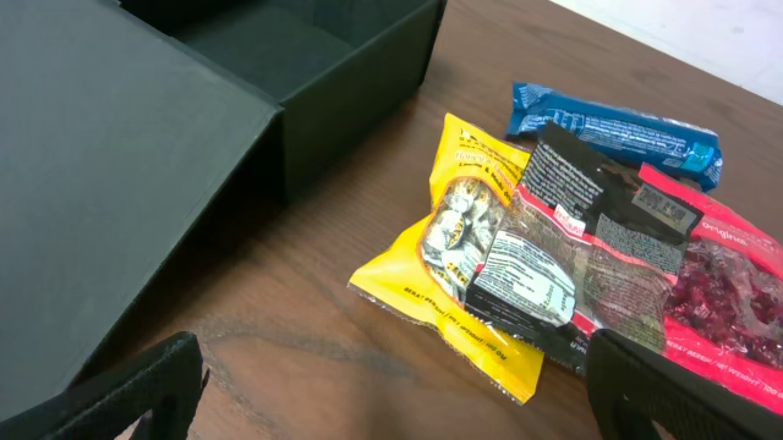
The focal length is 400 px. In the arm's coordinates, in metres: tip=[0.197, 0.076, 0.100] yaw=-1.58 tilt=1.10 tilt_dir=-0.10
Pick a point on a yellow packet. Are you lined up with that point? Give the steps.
Yellow packet: at (417, 275)
Going straight down, the gripper lands: below the picture
Offset right in the picture ≈ 0.028 m
Offset up in the picture ≈ 0.071 m
Picture right, in the arm's axes = (cos(yaw), sin(yaw)) = (cos(-1.58), sin(-1.58)) = (-0.009, -1.000)
Picture up, in the arm's axes = (-sin(yaw), cos(yaw)) = (1.000, -0.009)
Move = offset right × picture right + offset up × picture up = 0.028 × (-0.009, -1.000) + 0.071 × (1.000, -0.009) = (0.071, -0.029) m
Goal = tip + move = (0.197, 0.076) + (0.071, -0.029) = (0.268, 0.047) m
Distance to move = √(0.071² + (-0.029)²) = 0.077 m
Lined up (within 0.02 m)? 0.077 ≥ 0.02, so no
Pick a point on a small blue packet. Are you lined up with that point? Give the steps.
Small blue packet: at (634, 136)
Going straight down, the gripper lands: below the picture
Offset right in the picture ≈ 0.209 m
Offset up in the picture ≈ 0.214 m
Picture right, in the arm's axes = (cos(yaw), sin(yaw)) = (cos(-1.58), sin(-1.58)) = (-0.009, -1.000)
Picture up, in the arm's axes = (-sin(yaw), cos(yaw)) = (1.000, -0.009)
Move = offset right × picture right + offset up × picture up = 0.209 × (-0.009, -1.000) + 0.214 × (1.000, -0.009) = (0.212, -0.211) m
Goal = tip + move = (0.197, 0.076) + (0.212, -0.211) = (0.409, -0.135) m
Distance to move = √(0.212² + (-0.211)²) = 0.299 m
Lined up (within 0.02 m)? 0.299 ≥ 0.02, so no
